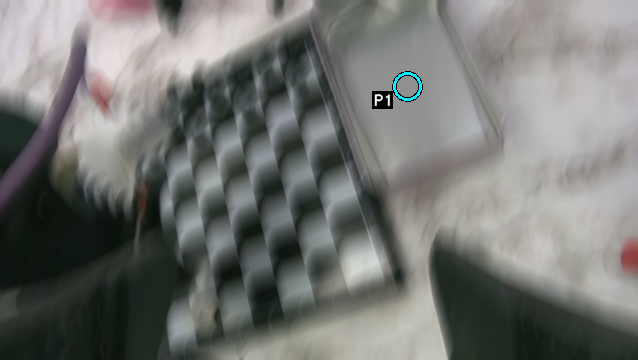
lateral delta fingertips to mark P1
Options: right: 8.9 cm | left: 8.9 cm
right: 8.9 cm
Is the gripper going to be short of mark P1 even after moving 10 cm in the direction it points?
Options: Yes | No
Yes
